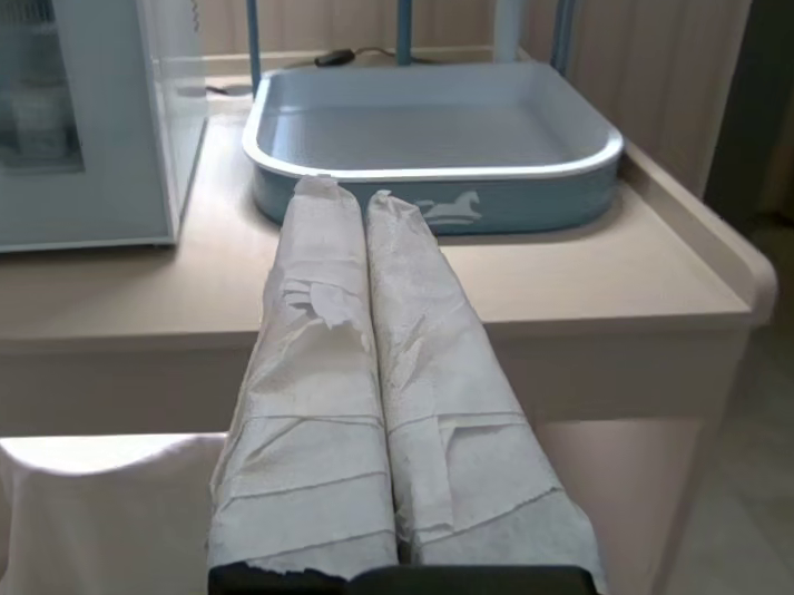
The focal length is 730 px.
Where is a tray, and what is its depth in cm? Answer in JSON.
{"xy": [476, 137], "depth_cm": 80.3}
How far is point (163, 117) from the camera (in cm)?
55.1
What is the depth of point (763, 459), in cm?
155.6
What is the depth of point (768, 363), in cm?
177.7
